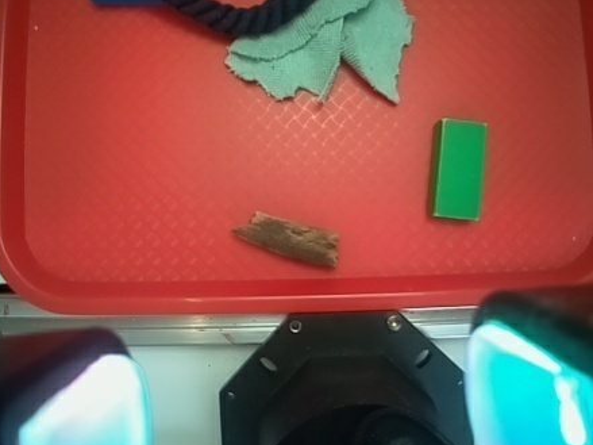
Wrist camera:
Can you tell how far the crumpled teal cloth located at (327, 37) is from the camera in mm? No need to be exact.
276
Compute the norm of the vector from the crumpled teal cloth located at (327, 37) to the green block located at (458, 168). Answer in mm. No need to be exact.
117
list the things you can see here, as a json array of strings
["red tray", "green block", "piece of brown wood", "teal cloth", "dark twisted rope", "blue object at the top edge", "black gripper parts"]
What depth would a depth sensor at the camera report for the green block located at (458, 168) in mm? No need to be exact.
274
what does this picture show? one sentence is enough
a robot gripper's view of a red tray holding a green block, a rough piece of brown wood, a teal cloth, and a dark twisted rope, with part of something blue at the top edge.
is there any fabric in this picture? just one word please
yes
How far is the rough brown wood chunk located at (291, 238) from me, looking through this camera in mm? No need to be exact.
272
